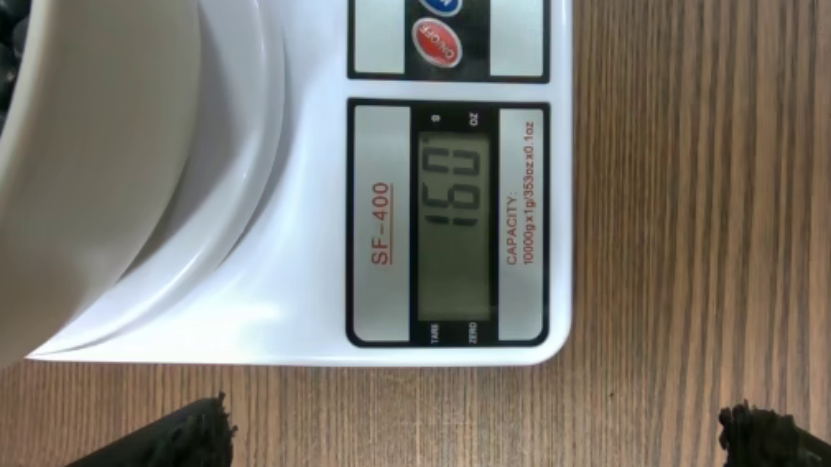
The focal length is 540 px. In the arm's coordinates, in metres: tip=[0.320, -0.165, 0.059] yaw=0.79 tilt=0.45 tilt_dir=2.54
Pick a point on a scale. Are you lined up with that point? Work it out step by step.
Scale: at (361, 244)
Going straight down, the gripper lands at: (505, 362)
Error right in the picture ≈ -0.039 m
Error up in the picture ≈ 0.033 m
Picture right, in the arm's axes = (cos(yaw), sin(yaw)) = (cos(0.79), sin(0.79)) = (0.704, 0.710)
Picture up, in the arm's axes = (-sin(yaw), cos(yaw)) = (-0.710, 0.704)
Move = error right × picture right + error up × picture up = -0.039 × (0.704, 0.710) + 0.033 × (-0.710, 0.704) = (-0.051, -0.004) m
Target = tip + move = (0.320, -0.165) + (-0.051, -0.004) = (0.269, -0.169) m
Length of the move = √((-0.051)² + (-0.004)²) = 0.051 m
Lined up (within 0.02 m)? 0.051 ≥ 0.02, so no
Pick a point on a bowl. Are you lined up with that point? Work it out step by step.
Bowl: at (89, 158)
Going straight down, the gripper lands at: (505, 362)
Error right in the picture ≈ -0.058 m
Error up in the picture ≈ 0.046 m
Picture right, in the arm's axes = (cos(yaw), sin(yaw)) = (cos(0.79), sin(0.79)) = (0.704, 0.710)
Picture up, in the arm's axes = (-sin(yaw), cos(yaw)) = (-0.710, 0.704)
Move = error right × picture right + error up × picture up = -0.058 × (0.704, 0.710) + 0.046 × (-0.710, 0.704) = (-0.073, -0.009) m
Target = tip + move = (0.320, -0.165) + (-0.073, -0.009) = (0.247, -0.174) m
Length of the move = √((-0.073)² + (-0.009)²) = 0.074 m
Lined up (within 0.02 m)? 0.074 ≥ 0.02, so no
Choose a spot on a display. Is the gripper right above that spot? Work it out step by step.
Display: at (454, 199)
Going straight down, the gripper lands at: (505, 362)
Error right in the picture ≈ -0.014 m
Error up in the picture ≈ 0.045 m
Picture right, in the arm's axes = (cos(yaw), sin(yaw)) = (cos(0.79), sin(0.79)) = (0.704, 0.710)
Picture up, in the arm's axes = (-sin(yaw), cos(yaw)) = (-0.710, 0.704)
Move = error right × picture right + error up × picture up = -0.014 × (0.704, 0.710) + 0.045 × (-0.710, 0.704) = (-0.042, 0.022) m
Target = tip + move = (0.320, -0.165) + (-0.042, 0.022) = (0.278, -0.143) m
Length of the move = √((-0.042)² + 0.022²) = 0.047 m
Lined up (within 0.02 m)? 0.047 ≥ 0.02, so no
